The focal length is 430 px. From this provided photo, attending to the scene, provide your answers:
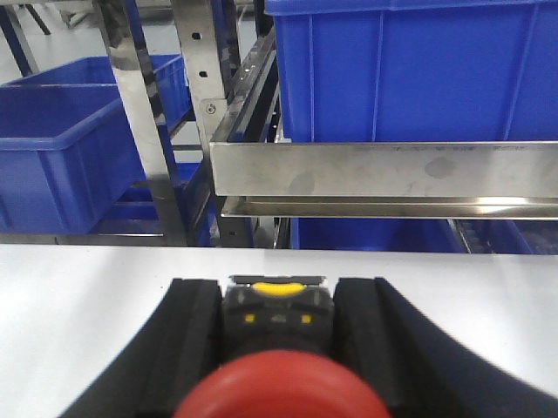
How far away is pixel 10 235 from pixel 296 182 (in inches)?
20.21

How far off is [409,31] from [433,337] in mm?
386

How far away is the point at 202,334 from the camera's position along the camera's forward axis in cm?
9.2

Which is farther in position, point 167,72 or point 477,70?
point 167,72

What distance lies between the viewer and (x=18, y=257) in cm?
60.7

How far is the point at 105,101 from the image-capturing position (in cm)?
93.4

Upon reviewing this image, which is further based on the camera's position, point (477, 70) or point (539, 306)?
point (539, 306)

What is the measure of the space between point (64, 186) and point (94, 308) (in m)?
0.225

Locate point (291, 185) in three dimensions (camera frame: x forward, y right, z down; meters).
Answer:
(0.500, 0.015, -0.012)

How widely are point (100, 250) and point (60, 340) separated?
0.144 metres

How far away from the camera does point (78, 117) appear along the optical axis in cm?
95.6

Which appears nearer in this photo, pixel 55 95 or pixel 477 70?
pixel 477 70

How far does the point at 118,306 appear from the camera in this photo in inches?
20.99

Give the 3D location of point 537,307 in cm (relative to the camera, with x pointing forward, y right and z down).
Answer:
(49.8, 29.7, 12.9)

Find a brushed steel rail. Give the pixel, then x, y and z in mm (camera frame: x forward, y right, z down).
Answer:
(383,170), at (478, 116, -28)

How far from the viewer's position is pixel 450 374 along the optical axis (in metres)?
0.072

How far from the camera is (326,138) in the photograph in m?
0.477

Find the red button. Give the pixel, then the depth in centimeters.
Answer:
(284, 391), 7.2 centimeters

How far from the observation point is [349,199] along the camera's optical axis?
529 millimetres
